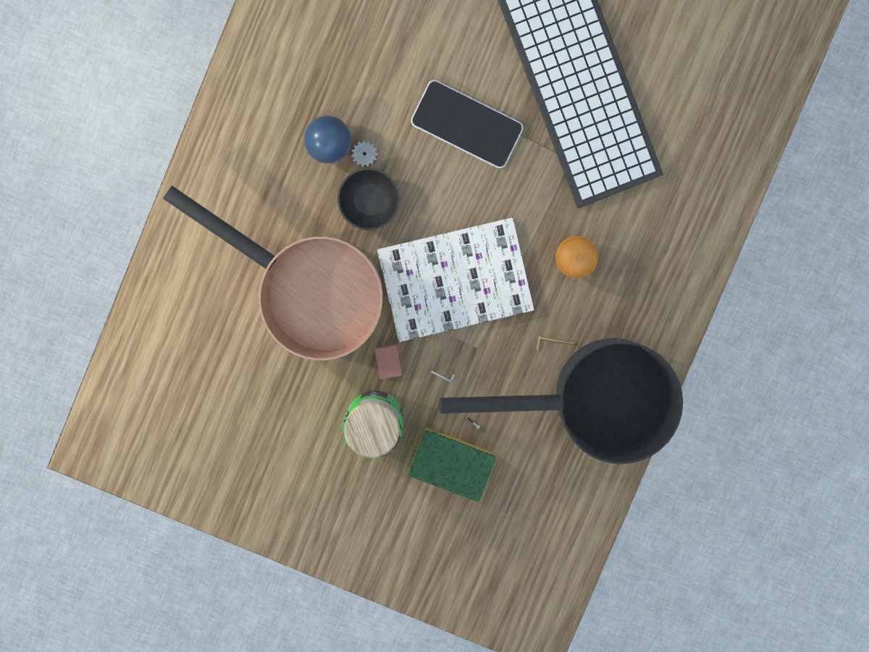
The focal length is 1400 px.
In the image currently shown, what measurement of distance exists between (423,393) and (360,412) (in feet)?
0.487

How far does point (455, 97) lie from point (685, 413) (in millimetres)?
1070

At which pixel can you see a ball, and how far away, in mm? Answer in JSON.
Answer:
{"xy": [327, 139], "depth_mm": 1928}

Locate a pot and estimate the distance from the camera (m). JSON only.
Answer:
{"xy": [305, 287], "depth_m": 2.003}

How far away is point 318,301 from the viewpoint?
200.5 cm

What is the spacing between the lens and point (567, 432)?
1930 millimetres

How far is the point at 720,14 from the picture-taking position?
6.506 feet

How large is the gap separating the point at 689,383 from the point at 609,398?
819mm

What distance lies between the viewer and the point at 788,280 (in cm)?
278.1

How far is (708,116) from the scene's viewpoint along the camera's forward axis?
199.3 centimetres

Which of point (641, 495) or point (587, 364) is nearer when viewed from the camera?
point (587, 364)

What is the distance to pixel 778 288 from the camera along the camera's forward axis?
2.782m

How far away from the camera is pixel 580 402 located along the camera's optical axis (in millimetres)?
2019

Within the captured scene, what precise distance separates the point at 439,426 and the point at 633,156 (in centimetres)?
47.5

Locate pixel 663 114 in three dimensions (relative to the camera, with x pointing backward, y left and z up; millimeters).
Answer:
(-1993, -327, 301)

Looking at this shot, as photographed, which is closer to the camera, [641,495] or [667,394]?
[667,394]

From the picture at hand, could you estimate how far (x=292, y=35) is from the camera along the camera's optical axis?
1.983 m

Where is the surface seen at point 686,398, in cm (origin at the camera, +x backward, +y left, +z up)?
(-279.8, -50.4, -14.6)
